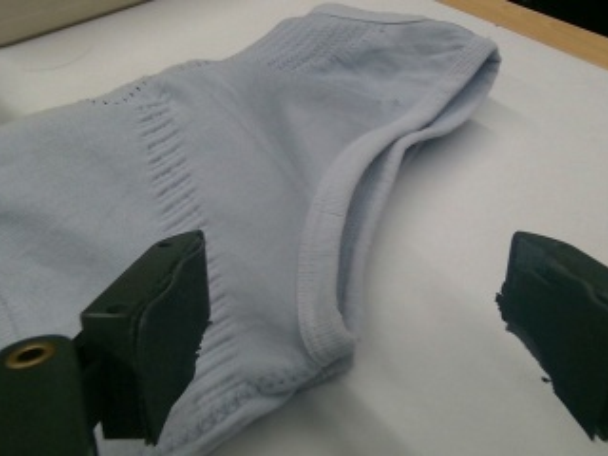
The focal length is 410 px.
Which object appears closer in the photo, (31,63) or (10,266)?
(10,266)

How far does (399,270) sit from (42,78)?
0.260m

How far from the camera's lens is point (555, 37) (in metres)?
0.349

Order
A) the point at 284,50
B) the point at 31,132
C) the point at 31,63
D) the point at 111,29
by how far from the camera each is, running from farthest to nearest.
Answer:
1. the point at 111,29
2. the point at 31,63
3. the point at 284,50
4. the point at 31,132

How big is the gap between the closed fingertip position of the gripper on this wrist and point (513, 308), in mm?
42

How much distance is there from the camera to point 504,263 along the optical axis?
0.179 m

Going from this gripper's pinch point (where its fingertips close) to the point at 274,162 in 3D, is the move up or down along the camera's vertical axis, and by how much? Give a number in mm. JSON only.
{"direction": "up", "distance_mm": 33}

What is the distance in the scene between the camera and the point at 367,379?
0.490 ft

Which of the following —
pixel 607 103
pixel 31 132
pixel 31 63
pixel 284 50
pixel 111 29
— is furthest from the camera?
pixel 111 29

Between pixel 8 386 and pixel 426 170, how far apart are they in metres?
0.199

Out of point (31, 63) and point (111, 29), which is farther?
point (111, 29)

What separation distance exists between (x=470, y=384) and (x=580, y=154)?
0.155m

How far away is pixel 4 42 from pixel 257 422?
31.6 centimetres

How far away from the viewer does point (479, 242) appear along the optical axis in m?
0.186

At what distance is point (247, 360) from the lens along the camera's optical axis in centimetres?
13.1

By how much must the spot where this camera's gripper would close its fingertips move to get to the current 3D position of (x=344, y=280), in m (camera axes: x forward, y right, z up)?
(0.049, 0.003, -0.014)

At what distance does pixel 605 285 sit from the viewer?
2.73 inches

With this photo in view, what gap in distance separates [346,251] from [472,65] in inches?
4.95

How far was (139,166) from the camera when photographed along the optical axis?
0.161 metres

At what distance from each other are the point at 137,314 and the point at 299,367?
8.3 centimetres

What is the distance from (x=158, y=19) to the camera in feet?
1.068

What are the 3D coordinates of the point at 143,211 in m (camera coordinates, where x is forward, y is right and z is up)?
(0.154, -0.059, 0.006)

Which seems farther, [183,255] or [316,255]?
[316,255]

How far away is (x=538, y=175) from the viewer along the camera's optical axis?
8.40 inches

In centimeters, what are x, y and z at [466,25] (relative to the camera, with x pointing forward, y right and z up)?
(31.7, 12.8, 15.9)

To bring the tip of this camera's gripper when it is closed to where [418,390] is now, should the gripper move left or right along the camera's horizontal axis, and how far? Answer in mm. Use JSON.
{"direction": "right", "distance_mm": 28}

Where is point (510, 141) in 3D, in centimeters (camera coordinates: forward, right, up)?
(23.0, 11.8, 4.9)
